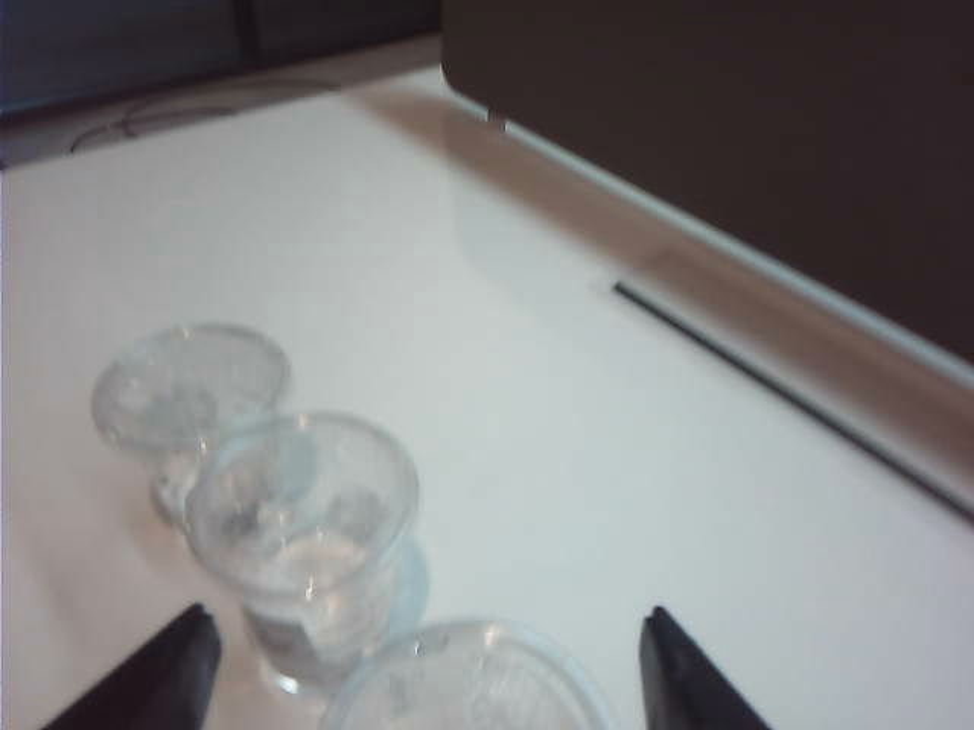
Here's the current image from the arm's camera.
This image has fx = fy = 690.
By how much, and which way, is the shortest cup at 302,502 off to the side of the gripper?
2.9 inches left.

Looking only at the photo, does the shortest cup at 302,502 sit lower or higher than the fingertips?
Higher.

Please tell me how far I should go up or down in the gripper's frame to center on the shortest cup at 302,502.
4.5 inches down.

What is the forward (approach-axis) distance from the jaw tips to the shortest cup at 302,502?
About 5.8 inches.

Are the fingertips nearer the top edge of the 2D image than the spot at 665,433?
No.

